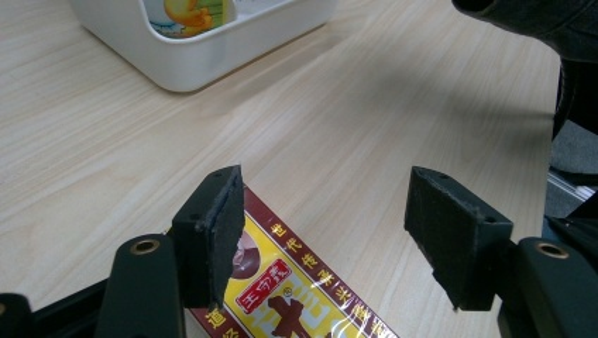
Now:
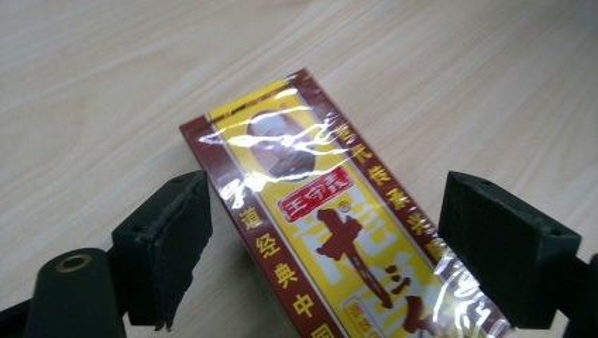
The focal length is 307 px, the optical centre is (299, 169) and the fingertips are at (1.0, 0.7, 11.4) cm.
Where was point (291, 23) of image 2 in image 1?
[221, 132]
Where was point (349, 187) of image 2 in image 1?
[289, 275]
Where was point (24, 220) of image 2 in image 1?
out of view
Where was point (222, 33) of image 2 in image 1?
[161, 146]
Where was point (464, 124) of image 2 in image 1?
[366, 201]
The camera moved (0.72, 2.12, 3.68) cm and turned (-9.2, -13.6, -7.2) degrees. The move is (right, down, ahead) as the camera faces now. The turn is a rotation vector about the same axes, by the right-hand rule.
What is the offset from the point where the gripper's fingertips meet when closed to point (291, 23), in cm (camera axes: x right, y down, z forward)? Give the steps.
Match in image 1: (221, 132)
Lens distortion: small
With the camera's turn undone = (221, 132) rotated by (9.2, 13.6, 7.2) degrees = (302, 77)
Shift in y = 77 - 23 = 54 px
Pixels from centre = 77 - 169 = -92 px
Depth = (focal length * move down - pixels from centre * move ahead) / shift = (307 * 2.12 - (-92) * 3.68) / 54 = (650.84 - (-338.56)) / 54 = 989.4 / 54 = 18.3 cm
Right of the camera = (x - centre x) * depth / focal length = (291 - 299) * 18.3 / 307 = -0.5 cm
Down from the camera = (y - centre y) * depth / focal length = (23 - 169) * 18.3 / 307 = -8.7 cm
From the fingertips = (right, down, depth) - fingertips = (-0.5, -8.7, 18.3) - (1.0, 0.7, 11.4) = (-1.5, -9.4, 6.9) cm
Between the fingers? no
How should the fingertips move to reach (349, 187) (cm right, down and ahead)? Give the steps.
Match in image 1: (289, 275)
Lens distortion: small
With the camera's turn undone = (289, 275) rotated by (9.2, 13.6, 7.2) degrees = (352, 226)
Shift in y = 226 - 187 = 39 px
Pixels from centre = 226 - 169 = 57 px
Depth = (focal length * move down - pixels from centre * move ahead) / shift = (307 * 2.12 - 57 * 3.68) / 39 = (650.84 - 209.76) / 39 = 441.08 / 39 = 11.3 cm
Right of the camera = (x - centre x) * depth / focal length = (349 - 299) * 11.3 / 307 = 1.8 cm
Down from the camera = (y - centre y) * depth / focal length = (187 - 169) * 11.3 / 307 = 0.7 cm
From the fingertips = (right, down, depth) - fingertips = (1.8, 0.7, 11.3) - (1.0, 0.7, 11.4) = (0.8, 0.0, -0.1) cm
Between the fingers? yes
